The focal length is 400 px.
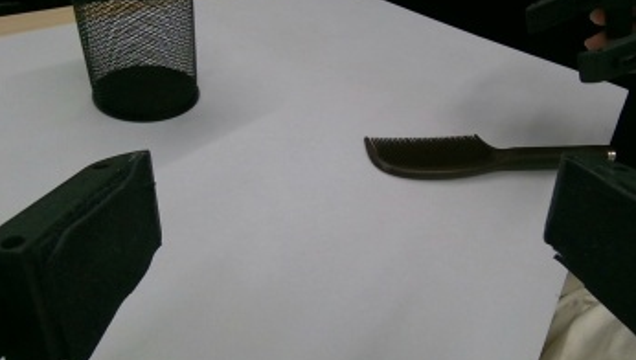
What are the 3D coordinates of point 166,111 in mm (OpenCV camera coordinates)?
(-118, -54, 312)

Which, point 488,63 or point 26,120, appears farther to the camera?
point 488,63

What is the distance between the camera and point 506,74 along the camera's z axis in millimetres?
485

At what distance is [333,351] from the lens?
197 mm

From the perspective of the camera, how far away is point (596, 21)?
1.076 feet

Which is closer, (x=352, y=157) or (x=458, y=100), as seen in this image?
(x=352, y=157)

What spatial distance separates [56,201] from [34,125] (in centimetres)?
27.1

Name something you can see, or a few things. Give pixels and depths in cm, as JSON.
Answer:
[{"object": "light cloth", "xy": [581, 349], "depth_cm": 21.4}, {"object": "comb", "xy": [438, 155], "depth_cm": 32.3}, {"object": "cup", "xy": [131, 37], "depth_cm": 26.5}]

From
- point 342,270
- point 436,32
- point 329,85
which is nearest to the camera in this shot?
point 342,270

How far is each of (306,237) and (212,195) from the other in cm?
6.8

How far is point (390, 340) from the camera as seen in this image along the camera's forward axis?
205 millimetres

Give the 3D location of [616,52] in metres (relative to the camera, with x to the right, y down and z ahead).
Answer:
(0.192, -0.082, 0.247)

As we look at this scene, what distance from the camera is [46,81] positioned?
332 millimetres

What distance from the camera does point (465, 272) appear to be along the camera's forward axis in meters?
0.24

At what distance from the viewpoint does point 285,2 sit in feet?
1.83

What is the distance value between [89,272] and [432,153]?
0.29 meters

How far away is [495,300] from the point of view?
0.23 m

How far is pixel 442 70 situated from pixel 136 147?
0.34 m
